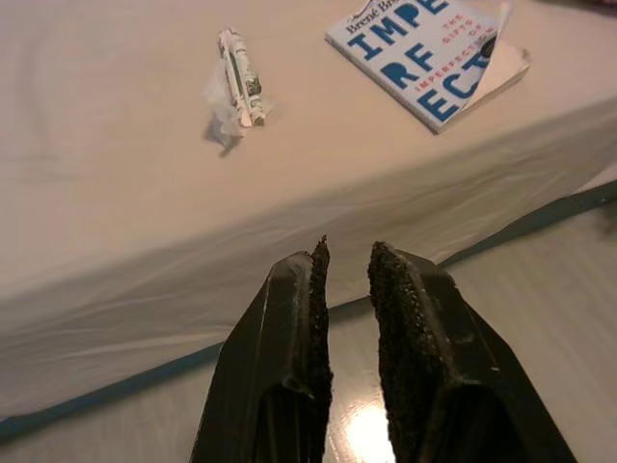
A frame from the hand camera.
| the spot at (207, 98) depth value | 42cm |
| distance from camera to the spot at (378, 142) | 42cm |
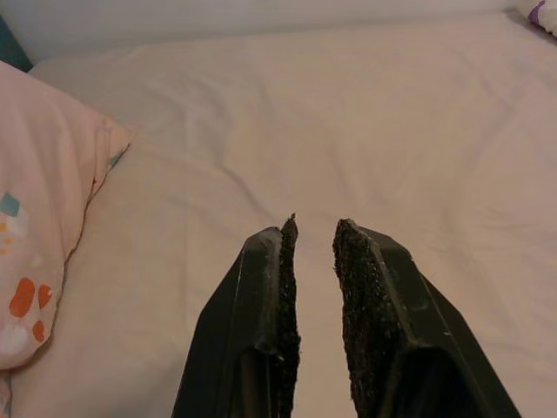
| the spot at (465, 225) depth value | 42cm |
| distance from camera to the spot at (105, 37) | 84cm |
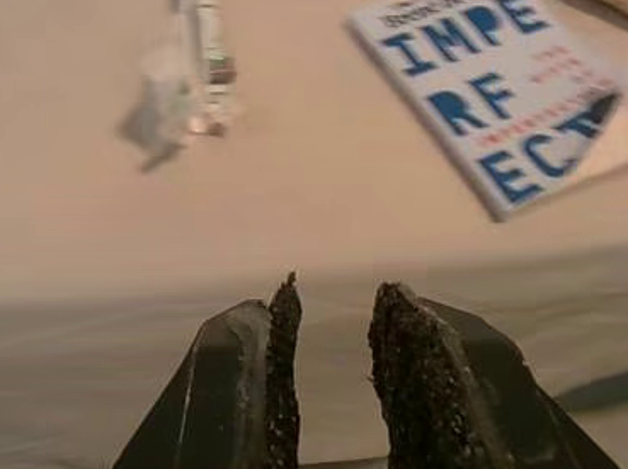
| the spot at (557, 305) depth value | 50cm |
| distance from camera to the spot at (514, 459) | 6cm |
